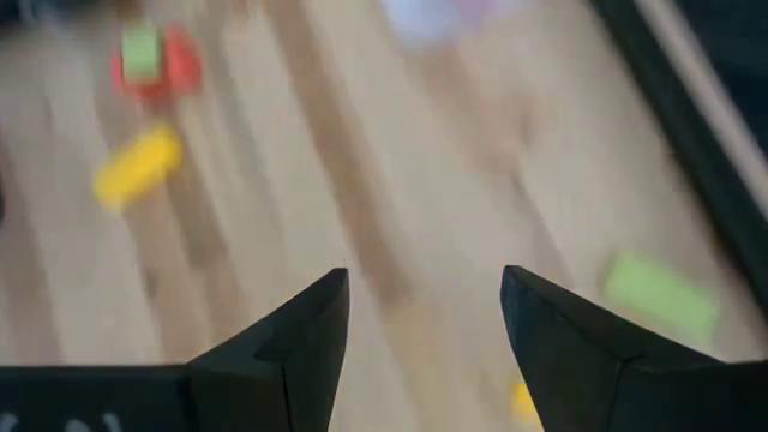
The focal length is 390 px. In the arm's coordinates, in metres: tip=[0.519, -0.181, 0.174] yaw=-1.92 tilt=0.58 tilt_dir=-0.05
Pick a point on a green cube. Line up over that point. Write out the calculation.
Green cube: pixel (142, 41)
Spot straight below the gripper: (449, 292)
Offset right in the image: about -0.232 m
Offset up in the image: about 0.194 m
Image right, in the arm's axes = (cos(yaw), sin(yaw)) = (cos(-1.92), sin(-1.92)) = (-0.342, -0.940)
Image up, in the arm's axes = (-sin(yaw), cos(yaw)) = (0.940, -0.342)
Move = offset right * image right + offset up * image up = -0.232 * (-0.342, -0.940) + 0.194 * (0.940, -0.342) = (0.262, 0.152) m
Target = tip + move = (0.519, -0.181) + (0.262, 0.152) = (0.781, -0.029) m
Distance to move = sqrt(0.262^2 + 0.152^2) = 0.303 m
Lined up already (within 0.02 m)? 0.303 >= 0.02, so no
